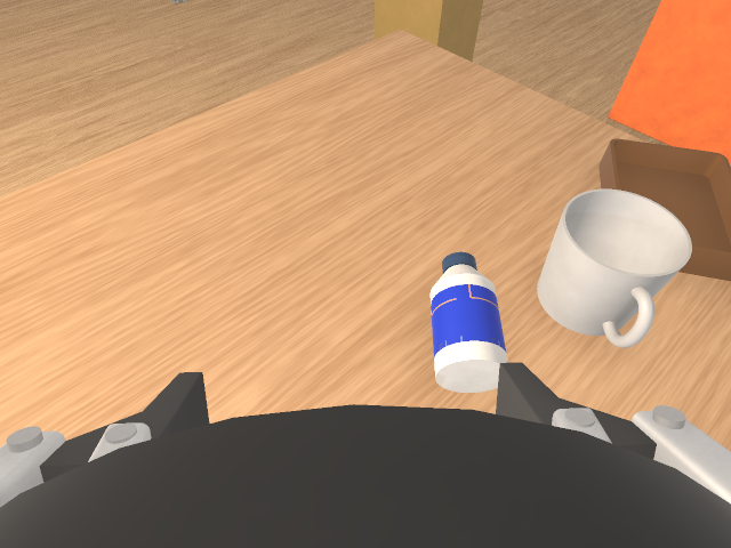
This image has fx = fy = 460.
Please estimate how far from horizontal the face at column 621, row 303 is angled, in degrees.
roughly 86 degrees
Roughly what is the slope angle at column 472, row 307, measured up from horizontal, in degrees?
roughly 0 degrees
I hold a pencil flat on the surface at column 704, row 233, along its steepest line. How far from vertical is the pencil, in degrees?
roughly 90 degrees
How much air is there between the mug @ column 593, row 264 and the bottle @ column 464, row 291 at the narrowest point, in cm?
roughly 5 centimeters
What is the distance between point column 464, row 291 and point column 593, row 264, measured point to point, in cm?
roughly 9 centimeters
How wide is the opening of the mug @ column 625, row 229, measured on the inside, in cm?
roughly 9 centimeters
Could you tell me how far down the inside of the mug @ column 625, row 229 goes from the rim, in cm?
roughly 9 centimeters
